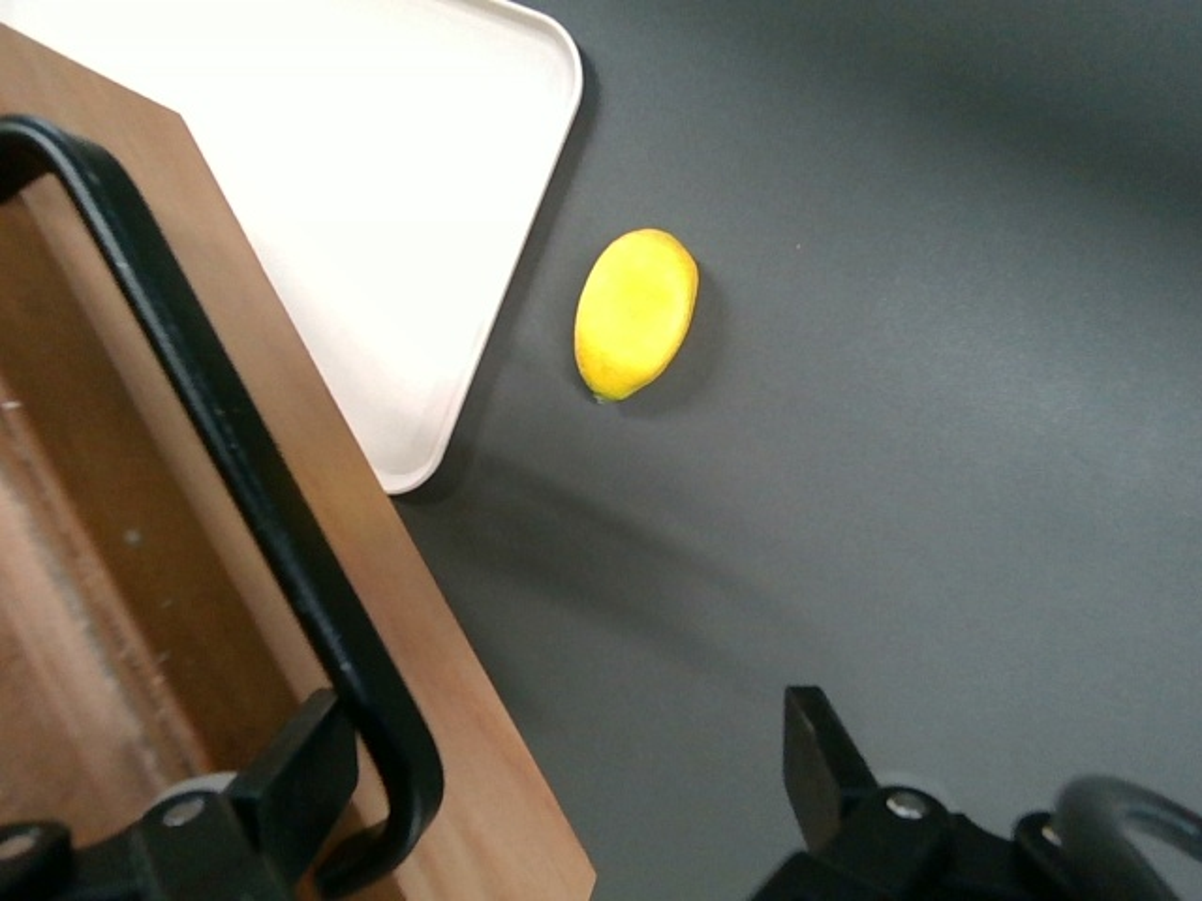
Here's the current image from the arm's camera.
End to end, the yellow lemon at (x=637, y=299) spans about 8.5 cm.
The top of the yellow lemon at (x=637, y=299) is 4.2 cm above the table.
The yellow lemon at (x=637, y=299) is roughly 5.3 cm across.
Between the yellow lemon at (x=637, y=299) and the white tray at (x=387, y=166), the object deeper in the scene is the white tray.
